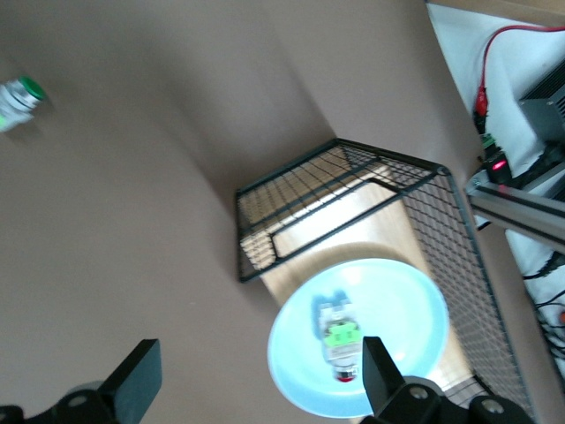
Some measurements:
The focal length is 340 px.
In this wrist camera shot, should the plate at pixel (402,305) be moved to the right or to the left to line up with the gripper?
Left.
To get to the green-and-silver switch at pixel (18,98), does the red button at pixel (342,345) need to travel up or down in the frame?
Up.
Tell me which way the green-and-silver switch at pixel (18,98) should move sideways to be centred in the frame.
Right.
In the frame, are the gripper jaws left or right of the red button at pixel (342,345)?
Left.
